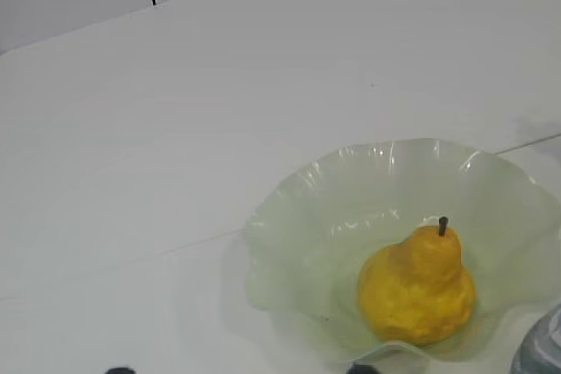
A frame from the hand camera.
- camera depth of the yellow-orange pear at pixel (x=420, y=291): 0.351 meters
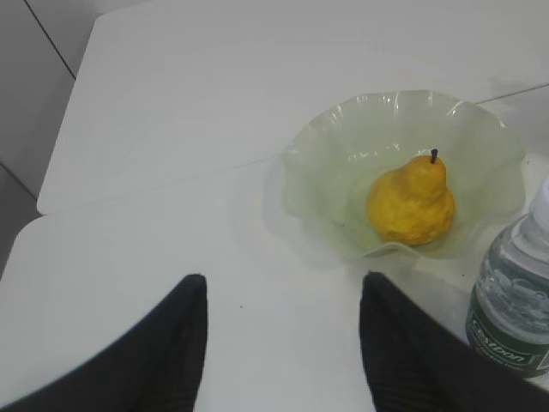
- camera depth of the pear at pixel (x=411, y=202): 0.346 meters
